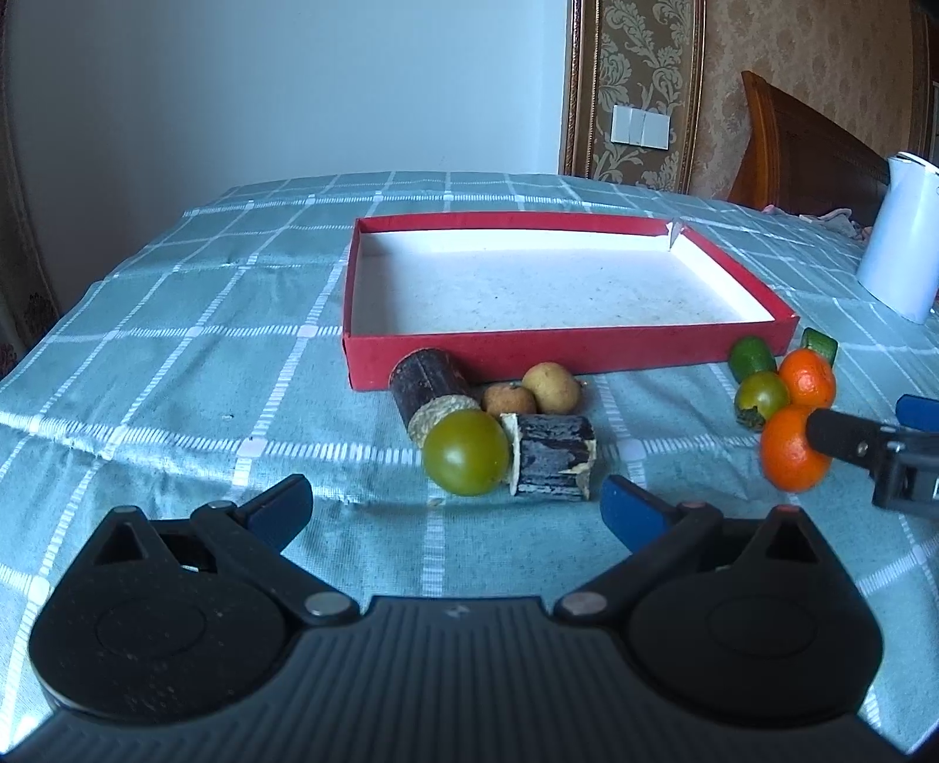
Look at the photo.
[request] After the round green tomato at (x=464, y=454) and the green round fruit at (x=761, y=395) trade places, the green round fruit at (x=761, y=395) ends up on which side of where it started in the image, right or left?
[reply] left
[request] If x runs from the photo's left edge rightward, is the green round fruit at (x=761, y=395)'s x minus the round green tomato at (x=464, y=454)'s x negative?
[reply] no
